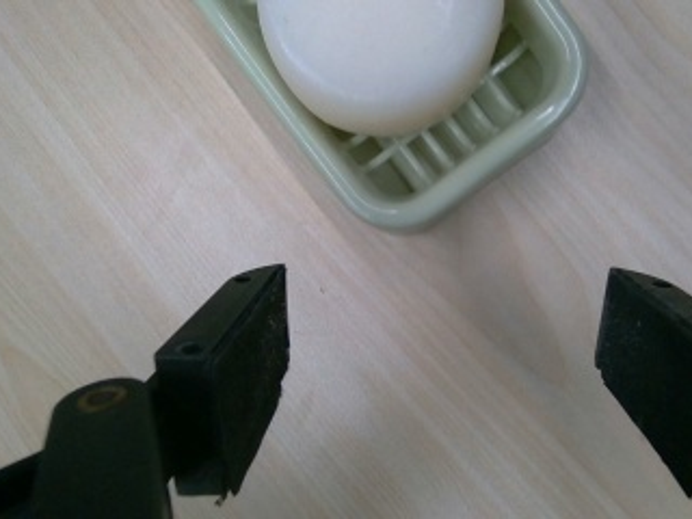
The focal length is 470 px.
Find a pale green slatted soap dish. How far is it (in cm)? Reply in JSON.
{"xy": [398, 178], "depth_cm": 16.8}
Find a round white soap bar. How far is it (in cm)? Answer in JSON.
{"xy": [379, 59], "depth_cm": 11.8}
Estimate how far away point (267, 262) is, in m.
0.178
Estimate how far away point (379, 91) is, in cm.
12.0
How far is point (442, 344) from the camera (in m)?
0.174
